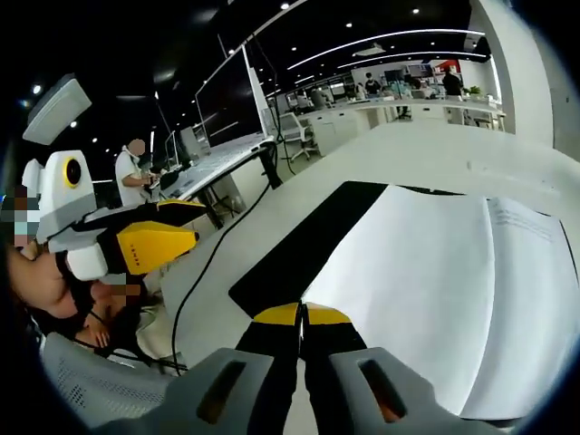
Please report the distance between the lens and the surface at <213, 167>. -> 36.6 centimetres
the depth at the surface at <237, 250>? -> 31.9 centimetres
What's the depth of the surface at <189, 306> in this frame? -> 23.5 centimetres
